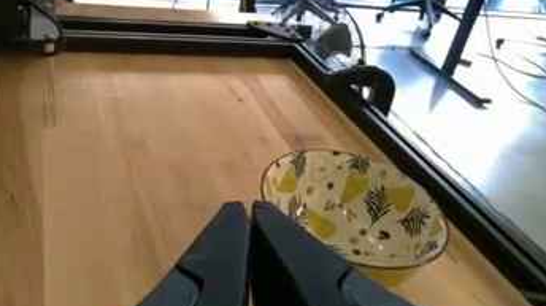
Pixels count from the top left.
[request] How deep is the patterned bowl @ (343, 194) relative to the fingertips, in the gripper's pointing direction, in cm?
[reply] 24.9
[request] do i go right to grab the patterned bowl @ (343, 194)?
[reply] yep
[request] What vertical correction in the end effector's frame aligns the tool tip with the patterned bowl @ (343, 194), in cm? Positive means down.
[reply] 11.9
